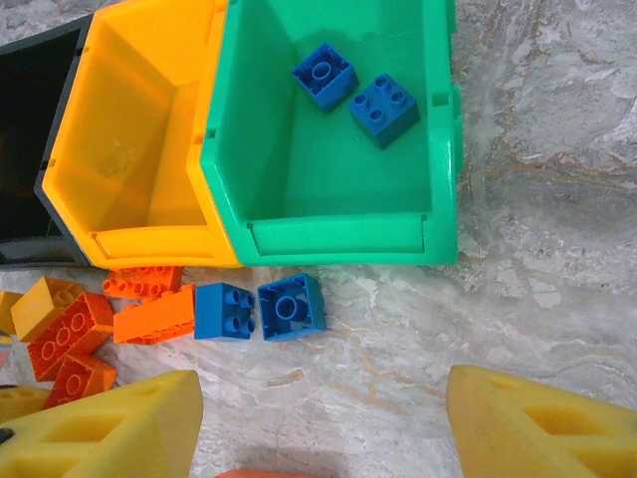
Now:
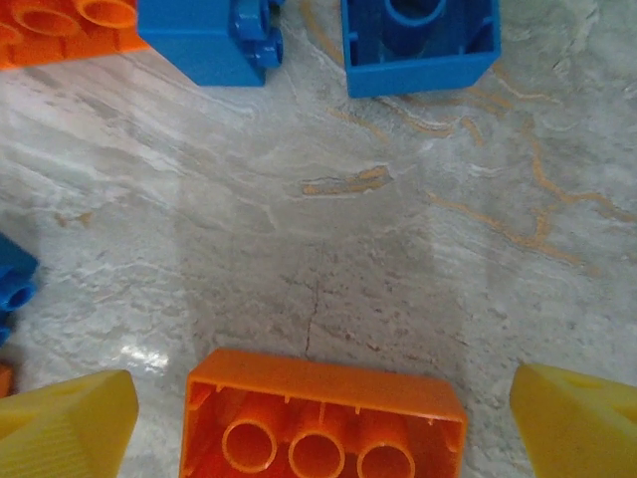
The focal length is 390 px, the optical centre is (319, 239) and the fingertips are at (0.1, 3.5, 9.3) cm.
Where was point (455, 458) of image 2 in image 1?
out of view
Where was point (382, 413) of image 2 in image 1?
out of view
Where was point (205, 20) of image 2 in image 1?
[214, 330]
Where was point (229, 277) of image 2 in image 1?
[240, 431]
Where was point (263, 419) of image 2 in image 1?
out of view
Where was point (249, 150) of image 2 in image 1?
[245, 368]
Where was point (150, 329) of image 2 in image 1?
[206, 462]
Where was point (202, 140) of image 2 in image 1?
[227, 366]
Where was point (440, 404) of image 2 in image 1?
out of view
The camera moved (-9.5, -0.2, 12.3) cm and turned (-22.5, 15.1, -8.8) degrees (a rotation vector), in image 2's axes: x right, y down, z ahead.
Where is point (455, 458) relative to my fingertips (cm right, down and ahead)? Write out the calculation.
Match in image 1: out of view, so can't triangulate
Estimated depth ≈ 8.9 cm
Right of the camera = (x − centre x) × depth ÷ focal length = (455 − 319) × 8.9 ÷ 390 = 3.1 cm
Down from the camera = (y − centre y) × depth ÷ focal length = (458 − 239) × 8.9 ÷ 390 = 5.0 cm
Offset = (right, down, depth) − fingertips = (3.1, 5.0, 8.9) − (0.1, 3.5, 9.3) = (3.0, 1.5, -0.4) cm
Between the fingers? maybe
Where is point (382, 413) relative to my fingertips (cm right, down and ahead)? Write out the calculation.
Match in image 1: out of view, so can't triangulate
Estimated depth ≈ 9.4 cm
Right of the camera = (x − centre x) × depth ÷ focal length = (382 − 319) × 9.4 ÷ 390 = 1.5 cm
Down from the camera = (y − centre y) × depth ÷ focal length = (413 − 239) × 9.4 ÷ 390 = 4.2 cm
Offset = (right, down, depth) − fingertips = (1.5, 4.2, 9.4) − (0.1, 3.5, 9.3) = (1.4, 0.7, 0.1) cm
Between the fingers? yes
